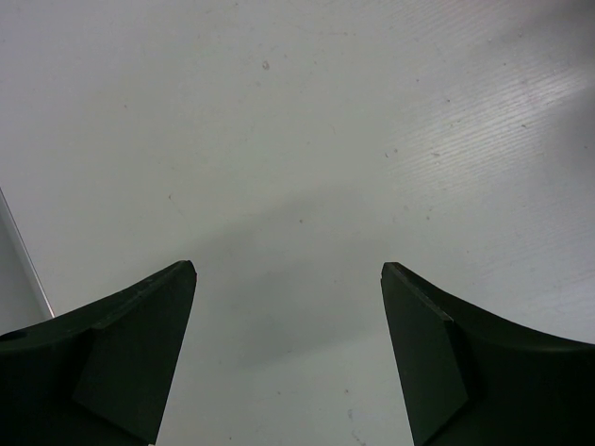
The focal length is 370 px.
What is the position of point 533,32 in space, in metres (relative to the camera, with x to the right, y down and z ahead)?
(0.166, -0.134, 0.258)

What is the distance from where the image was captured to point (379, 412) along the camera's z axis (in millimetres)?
309

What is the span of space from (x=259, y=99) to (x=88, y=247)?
223 mm

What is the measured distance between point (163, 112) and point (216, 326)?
19.9 centimetres

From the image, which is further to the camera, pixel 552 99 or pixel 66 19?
pixel 66 19

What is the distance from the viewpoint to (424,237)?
0.287 m

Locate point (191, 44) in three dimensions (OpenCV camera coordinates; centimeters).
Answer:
(-9.0, -15.2, 31.6)

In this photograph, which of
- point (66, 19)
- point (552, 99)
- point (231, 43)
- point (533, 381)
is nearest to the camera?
point (533, 381)

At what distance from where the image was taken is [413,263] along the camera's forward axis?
0.956ft

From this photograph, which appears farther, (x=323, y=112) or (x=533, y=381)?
(x=323, y=112)

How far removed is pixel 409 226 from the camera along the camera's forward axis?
0.289 meters

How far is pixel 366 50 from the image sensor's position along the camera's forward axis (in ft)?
0.933

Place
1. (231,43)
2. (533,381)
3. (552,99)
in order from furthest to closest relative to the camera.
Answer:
(231,43), (552,99), (533,381)

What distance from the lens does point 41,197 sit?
369 mm

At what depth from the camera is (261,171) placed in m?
0.313

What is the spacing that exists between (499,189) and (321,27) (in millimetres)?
186

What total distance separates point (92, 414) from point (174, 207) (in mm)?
272

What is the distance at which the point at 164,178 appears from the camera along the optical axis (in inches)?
13.18

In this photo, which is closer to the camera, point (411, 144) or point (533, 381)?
point (533, 381)

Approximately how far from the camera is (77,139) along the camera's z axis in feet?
1.155

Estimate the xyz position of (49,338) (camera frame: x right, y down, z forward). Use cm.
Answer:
(-4.9, 2.3, 7.2)

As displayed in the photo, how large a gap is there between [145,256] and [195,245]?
2.12 inches

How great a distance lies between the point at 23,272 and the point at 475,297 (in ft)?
1.558
